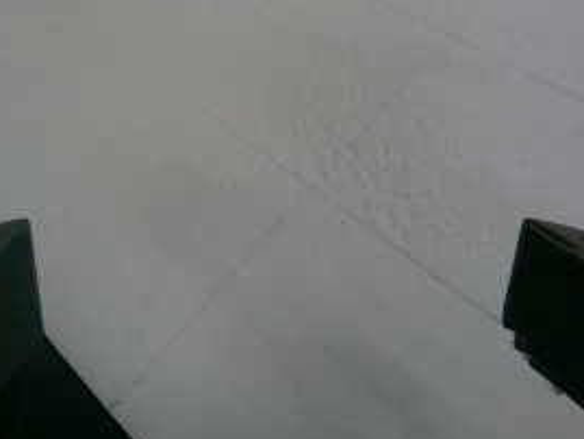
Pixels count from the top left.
Query: Distance of pixel (246, 216) from the lens?
Result: Looks like 18.3 centimetres.
Query: How far is pixel (92, 64) from me, looking through this camera?
Result: Roughly 21.6 centimetres from the viewpoint.
Query: Which is nearest the camera out of pixel (478, 74) and pixel (452, 257)?
Result: Going with pixel (452, 257).
Query: distance from camera to pixel (344, 322)?
Result: Close to 16.7 centimetres.
Query: How far is pixel (335, 259) from where the picture was taken?
Result: Approximately 17.5 centimetres.
